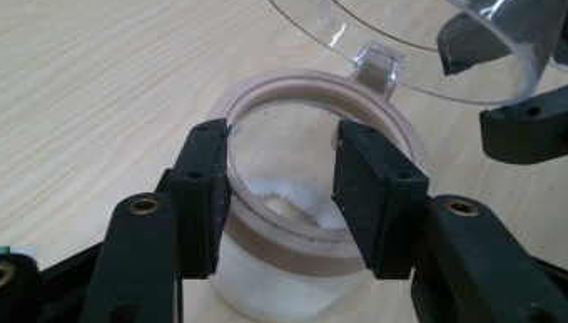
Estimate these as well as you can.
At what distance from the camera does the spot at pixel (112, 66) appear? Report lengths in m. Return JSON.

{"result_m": 0.258}

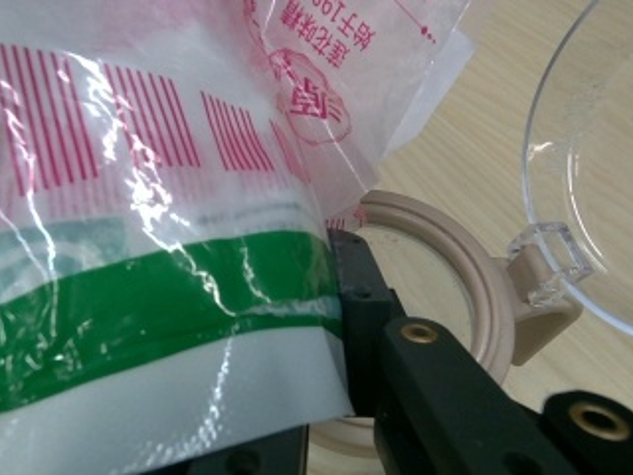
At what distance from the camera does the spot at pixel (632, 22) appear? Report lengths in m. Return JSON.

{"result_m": 0.104}

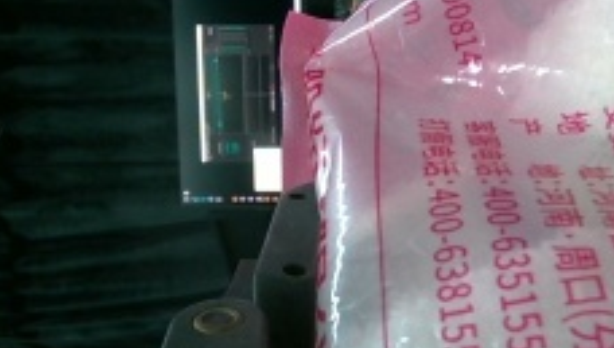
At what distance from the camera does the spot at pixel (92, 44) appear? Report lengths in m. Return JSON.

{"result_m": 2.336}

